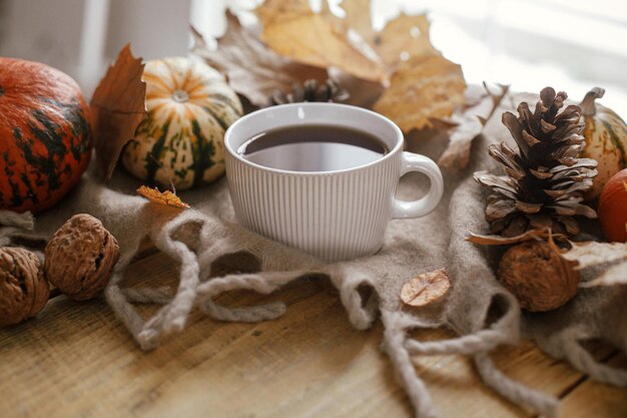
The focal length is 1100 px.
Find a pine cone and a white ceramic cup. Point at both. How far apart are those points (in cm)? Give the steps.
Pine cone: pixel (540, 170), depth ≈ 58.5 cm
White ceramic cup: pixel (325, 193), depth ≈ 57.2 cm
Difference across the image ≈ 11.6 cm
Depth difference = 58.5 − 57.2 = 1.3 cm
Straight-line distance = √(difference across the image² + depth difference²) = √(11.6² + 1.3²) = 11.7 cm
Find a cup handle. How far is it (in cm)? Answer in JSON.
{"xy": [428, 197], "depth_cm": 61.8}
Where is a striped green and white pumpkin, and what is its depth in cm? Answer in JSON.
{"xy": [182, 124], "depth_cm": 65.0}
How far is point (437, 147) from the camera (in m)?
0.689
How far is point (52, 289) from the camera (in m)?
0.586
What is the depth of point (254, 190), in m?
0.584
